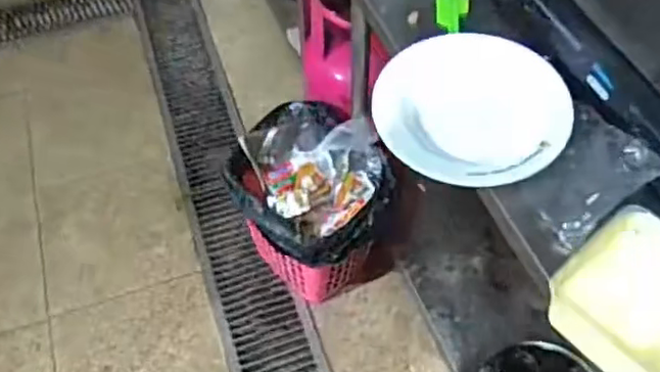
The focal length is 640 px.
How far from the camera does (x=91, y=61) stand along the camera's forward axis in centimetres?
215.6

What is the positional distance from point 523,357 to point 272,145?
68.6 cm

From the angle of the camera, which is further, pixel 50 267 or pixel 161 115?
pixel 161 115

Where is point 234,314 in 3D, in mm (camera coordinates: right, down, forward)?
(-241, 324, 1623)

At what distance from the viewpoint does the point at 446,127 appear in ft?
2.667

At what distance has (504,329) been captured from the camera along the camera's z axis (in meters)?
1.381

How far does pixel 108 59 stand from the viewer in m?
2.154

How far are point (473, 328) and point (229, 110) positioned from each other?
102.3cm

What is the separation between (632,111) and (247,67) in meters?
1.588

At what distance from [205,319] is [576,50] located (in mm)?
1113

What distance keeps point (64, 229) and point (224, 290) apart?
49.5 cm

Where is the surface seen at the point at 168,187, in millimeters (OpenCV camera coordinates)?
(-464, 4, 1842)

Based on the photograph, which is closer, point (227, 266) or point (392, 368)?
point (392, 368)

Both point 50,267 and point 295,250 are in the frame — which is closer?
point 295,250

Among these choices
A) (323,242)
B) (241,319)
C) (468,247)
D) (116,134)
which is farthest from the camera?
(116,134)

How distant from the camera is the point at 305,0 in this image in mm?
1517

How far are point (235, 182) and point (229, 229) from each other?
1.347ft

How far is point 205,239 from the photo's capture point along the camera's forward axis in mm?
1738

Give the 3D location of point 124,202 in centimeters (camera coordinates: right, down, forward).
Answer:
(-58.3, 4.8, 182.1)

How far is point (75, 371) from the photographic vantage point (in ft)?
5.015

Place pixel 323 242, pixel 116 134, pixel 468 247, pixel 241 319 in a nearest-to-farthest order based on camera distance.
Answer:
pixel 323 242, pixel 468 247, pixel 241 319, pixel 116 134

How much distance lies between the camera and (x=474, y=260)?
1452 millimetres

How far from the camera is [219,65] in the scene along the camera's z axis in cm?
206.3
